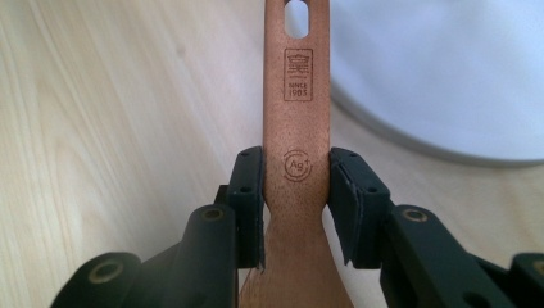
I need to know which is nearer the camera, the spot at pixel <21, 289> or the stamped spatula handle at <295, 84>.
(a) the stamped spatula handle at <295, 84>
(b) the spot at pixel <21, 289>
(a)
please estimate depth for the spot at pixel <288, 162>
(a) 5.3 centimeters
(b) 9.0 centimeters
(b)
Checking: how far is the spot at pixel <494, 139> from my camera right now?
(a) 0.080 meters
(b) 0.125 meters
(b)
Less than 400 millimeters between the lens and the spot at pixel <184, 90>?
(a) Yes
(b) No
(a)
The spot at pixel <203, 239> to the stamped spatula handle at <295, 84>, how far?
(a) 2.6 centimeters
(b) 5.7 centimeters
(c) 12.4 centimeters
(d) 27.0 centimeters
(b)
